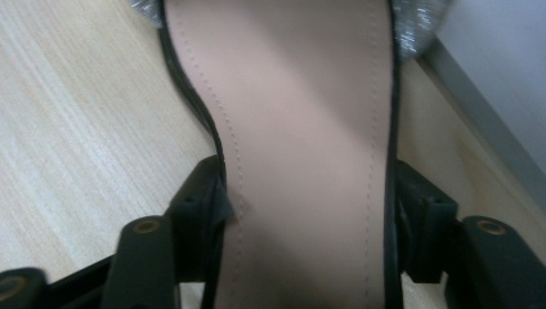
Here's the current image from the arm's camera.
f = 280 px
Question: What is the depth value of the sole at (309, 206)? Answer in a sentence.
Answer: Seen from the camera, the sole at (309, 206) lies at a depth of 0.080 m.

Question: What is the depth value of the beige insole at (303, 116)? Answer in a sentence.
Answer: Seen from the camera, the beige insole at (303, 116) lies at a depth of 0.083 m.

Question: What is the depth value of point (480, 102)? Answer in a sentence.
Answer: Seen from the camera, point (480, 102) lies at a depth of 0.101 m.

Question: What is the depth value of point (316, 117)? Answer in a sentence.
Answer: Seen from the camera, point (316, 117) lies at a depth of 0.082 m.

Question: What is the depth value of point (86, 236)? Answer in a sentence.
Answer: Seen from the camera, point (86, 236) lies at a depth of 0.111 m.

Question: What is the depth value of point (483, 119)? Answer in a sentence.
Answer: Seen from the camera, point (483, 119) lies at a depth of 0.104 m.

